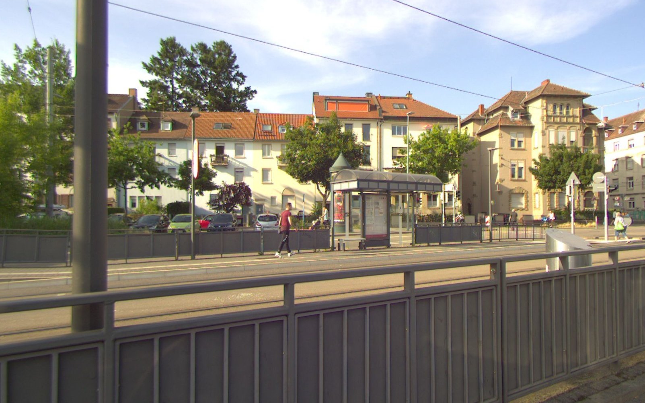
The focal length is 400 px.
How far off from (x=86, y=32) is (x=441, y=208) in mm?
41278

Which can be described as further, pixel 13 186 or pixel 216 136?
pixel 216 136

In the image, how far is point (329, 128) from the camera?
126ft

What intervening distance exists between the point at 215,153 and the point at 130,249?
41.5m

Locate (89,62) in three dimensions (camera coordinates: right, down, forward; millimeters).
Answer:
(-820, -471, 1414)

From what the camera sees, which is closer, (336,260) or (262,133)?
(336,260)

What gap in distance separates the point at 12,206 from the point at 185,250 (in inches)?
523

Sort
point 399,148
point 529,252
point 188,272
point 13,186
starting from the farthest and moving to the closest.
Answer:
1. point 399,148
2. point 13,186
3. point 188,272
4. point 529,252

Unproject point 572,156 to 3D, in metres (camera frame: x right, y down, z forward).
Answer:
(26.25, -4.50, 40.91)

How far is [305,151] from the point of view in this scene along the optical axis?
122 ft

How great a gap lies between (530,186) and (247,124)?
3724 cm

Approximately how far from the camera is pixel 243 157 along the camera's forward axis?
1899 inches

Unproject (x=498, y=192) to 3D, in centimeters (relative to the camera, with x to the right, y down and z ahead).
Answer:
(2280, -116, 5085)

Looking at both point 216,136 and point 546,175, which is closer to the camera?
point 546,175

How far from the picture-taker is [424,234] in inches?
706

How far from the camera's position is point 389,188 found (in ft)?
56.0

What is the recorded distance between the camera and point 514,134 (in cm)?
5120

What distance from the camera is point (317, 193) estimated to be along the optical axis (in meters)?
48.7

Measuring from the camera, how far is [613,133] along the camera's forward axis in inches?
2749

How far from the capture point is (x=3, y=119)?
19.8 meters

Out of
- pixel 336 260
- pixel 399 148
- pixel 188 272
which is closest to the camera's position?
pixel 188 272

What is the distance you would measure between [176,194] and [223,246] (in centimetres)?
3677

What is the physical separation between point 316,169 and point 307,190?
403 inches
